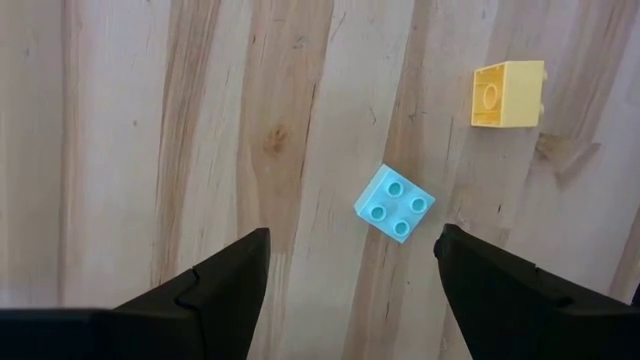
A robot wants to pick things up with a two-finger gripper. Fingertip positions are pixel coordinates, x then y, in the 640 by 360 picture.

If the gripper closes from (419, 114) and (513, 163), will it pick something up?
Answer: No

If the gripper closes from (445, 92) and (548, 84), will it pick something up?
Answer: Yes

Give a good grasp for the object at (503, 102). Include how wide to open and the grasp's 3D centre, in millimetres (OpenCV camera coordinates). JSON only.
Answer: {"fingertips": [[482, 155], [506, 38]], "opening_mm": 64, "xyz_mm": [96, -48, 181]}

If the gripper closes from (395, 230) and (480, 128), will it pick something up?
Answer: No

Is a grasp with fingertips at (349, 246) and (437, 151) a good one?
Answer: Yes

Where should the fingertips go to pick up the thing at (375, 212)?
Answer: [[353, 174], [425, 222]]

